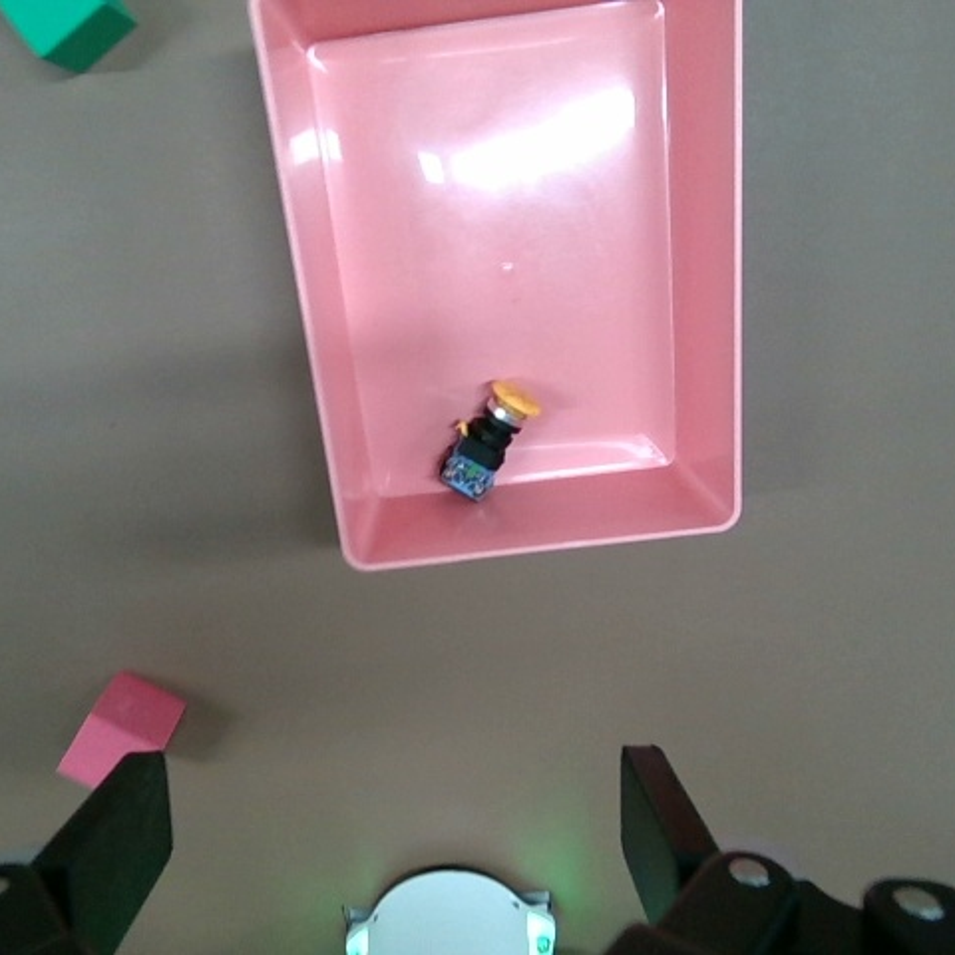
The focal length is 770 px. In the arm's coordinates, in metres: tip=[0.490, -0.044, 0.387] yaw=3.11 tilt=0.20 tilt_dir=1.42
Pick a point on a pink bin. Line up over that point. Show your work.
Pink bin: pixel (510, 174)
Spot straight below the gripper: (437, 391)
Error right in the image ≈ 0.049 m
Error up in the image ≈ 0.142 m
Image right, in the arm's axes = (cos(yaw), sin(yaw)) = (cos(3.11), sin(3.11)) = (-1.000, 0.032)
Image up, in the arm's axes = (-sin(yaw), cos(yaw)) = (-0.032, -1.000)
Move = error right × image right + error up × image up = 0.049 × (-1.000, 0.032) + 0.142 × (-0.032, -1.000) = (-0.054, -0.140) m
Goal = tip + move = (0.490, -0.044) + (-0.054, -0.140) = (0.436, -0.184) m
Length of the move = √((-0.054)² + (-0.140)²) = 0.150 m
Lined up to begin with (within 0.02 m)? 0.150 ≥ 0.02, so no
